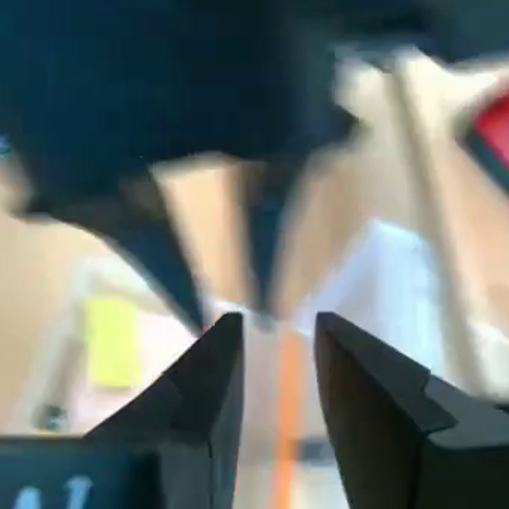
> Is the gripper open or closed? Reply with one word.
Open
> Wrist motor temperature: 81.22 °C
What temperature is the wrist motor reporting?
81.22 °C
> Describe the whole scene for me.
The view is blurry, with two dark gripper fingers at the bottom and a large dark shape with pointed ends hanging down from the top. Behind them is a light tan surface with pale dividers or edges, a yellow patch on the left, an orange strip near the middle and a whitish object to the right. Part of something red and dark shows at the right edge.
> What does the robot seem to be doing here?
Reaching toward items on a surface
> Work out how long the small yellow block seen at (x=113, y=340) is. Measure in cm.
5.1 centimetres.
